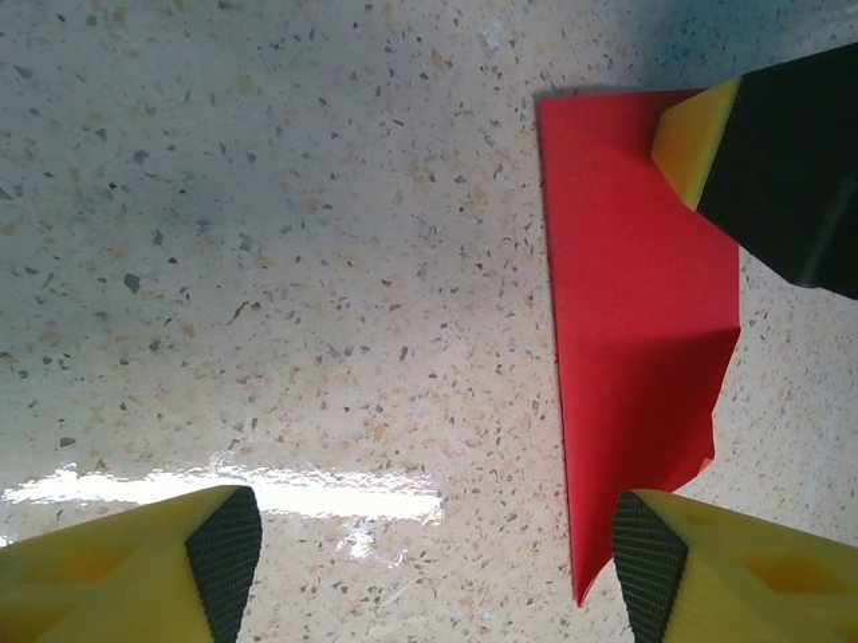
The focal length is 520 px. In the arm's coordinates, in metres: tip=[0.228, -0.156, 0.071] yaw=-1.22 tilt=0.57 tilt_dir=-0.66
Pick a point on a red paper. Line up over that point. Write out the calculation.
Red paper: pixel (645, 273)
Where the gripper would land: (330, 406)
Offset right in the image ≈ 0.122 m
Offset up in the image ≈ 0.033 m
Image right, in the arm's axes = (cos(yaw), sin(yaw)) = (cos(-1.22), sin(-1.22)) = (0.344, -0.939)
Image up, in the arm's axes = (-sin(yaw), cos(yaw)) = (0.939, 0.344)
Move = offset right × image right + offset up × image up = 0.122 × (0.344, -0.939) + 0.033 × (0.939, 0.344) = (0.073, -0.103) m
New position = tip + move = (0.228, -0.156) + (0.073, -0.103) = (0.301, -0.259) m
Distance to move = √(0.073² + (-0.103)²) = 0.126 m
Lined up already (within 0.02 m)? 0.126 ≥ 0.02, so no
